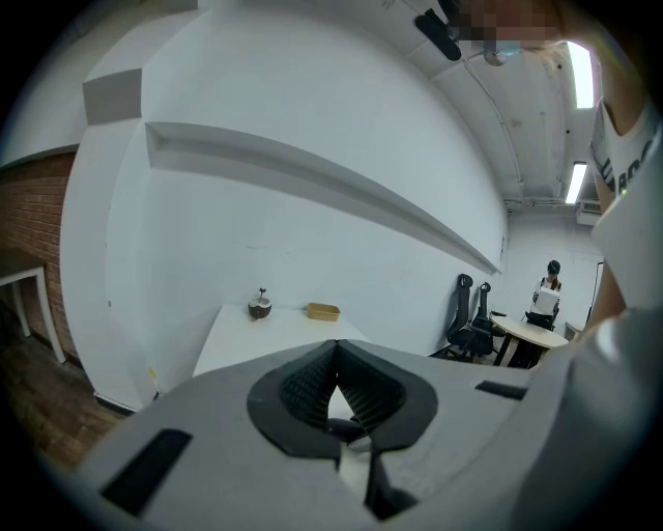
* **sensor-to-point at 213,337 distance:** 41 cm
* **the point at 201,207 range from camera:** 57 cm
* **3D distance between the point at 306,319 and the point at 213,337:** 41 cm
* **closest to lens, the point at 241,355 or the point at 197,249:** the point at 241,355
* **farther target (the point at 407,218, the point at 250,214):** the point at 407,218
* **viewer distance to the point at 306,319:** 73 cm
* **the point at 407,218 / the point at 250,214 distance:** 106 cm
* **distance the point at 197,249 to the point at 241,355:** 53 cm
